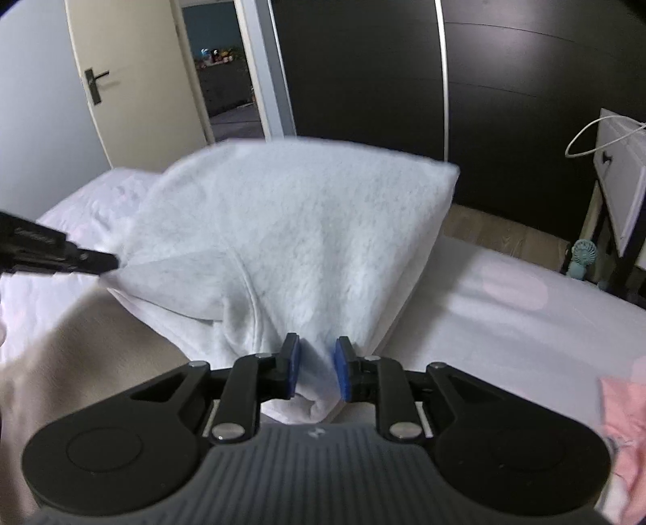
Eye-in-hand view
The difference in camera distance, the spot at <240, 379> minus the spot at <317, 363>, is -0.048 m.
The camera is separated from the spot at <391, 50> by 0.920 m.
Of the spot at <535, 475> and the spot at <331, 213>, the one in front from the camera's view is the spot at <535, 475>.
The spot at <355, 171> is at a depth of 0.215 m.
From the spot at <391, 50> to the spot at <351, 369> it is 1.244 m.
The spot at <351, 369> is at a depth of 0.095 m.
